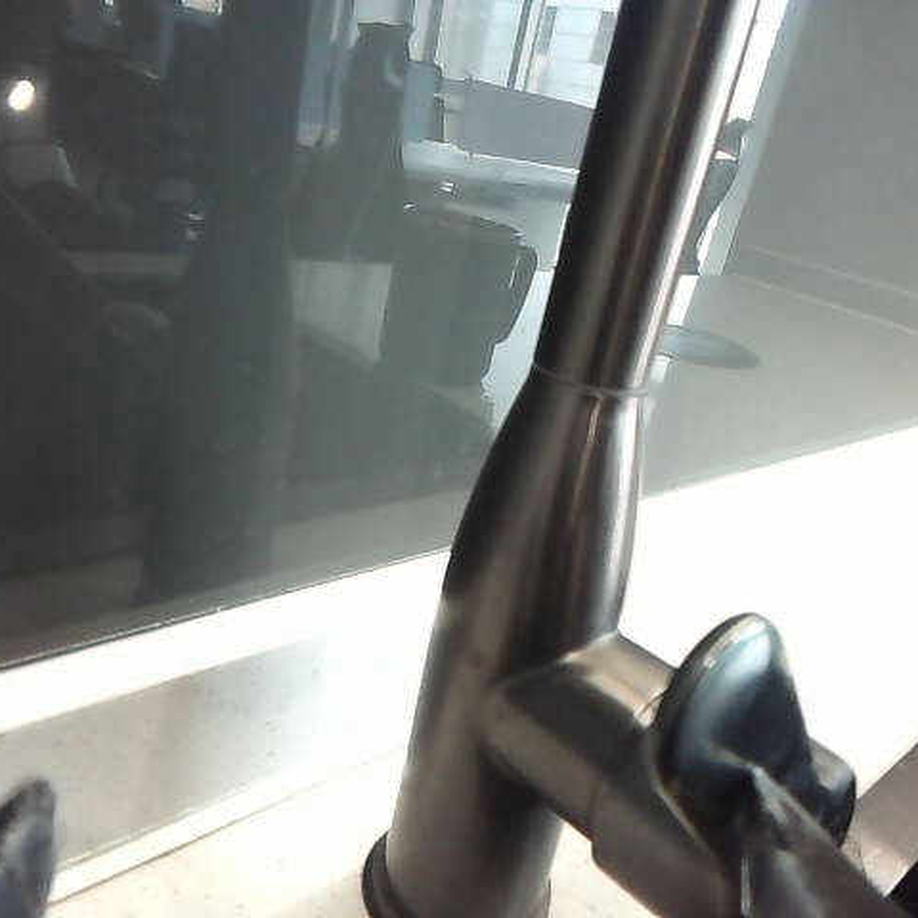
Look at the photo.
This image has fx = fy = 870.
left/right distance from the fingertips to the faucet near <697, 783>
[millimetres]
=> Something like 33 millimetres right.
